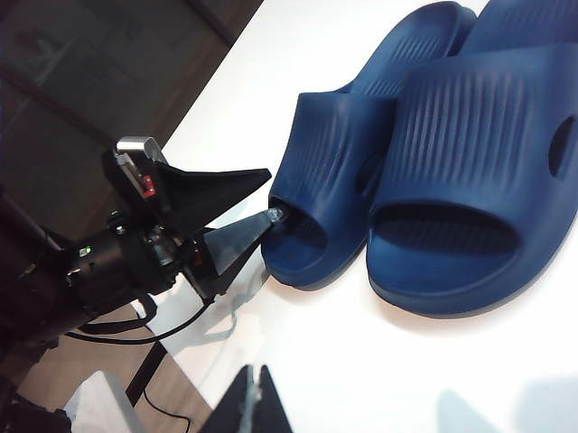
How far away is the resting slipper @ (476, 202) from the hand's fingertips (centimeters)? 16.2 cm
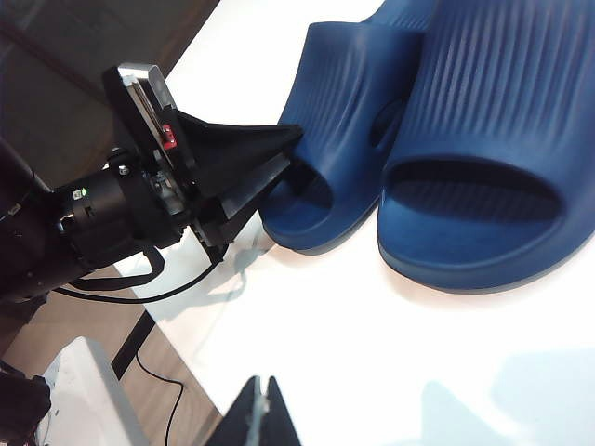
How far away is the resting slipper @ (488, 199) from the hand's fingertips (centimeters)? 16.8 cm
